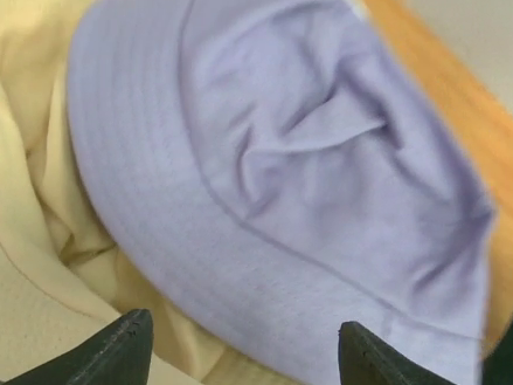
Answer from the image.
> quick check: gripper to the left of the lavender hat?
Yes.
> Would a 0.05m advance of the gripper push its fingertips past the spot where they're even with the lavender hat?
No.
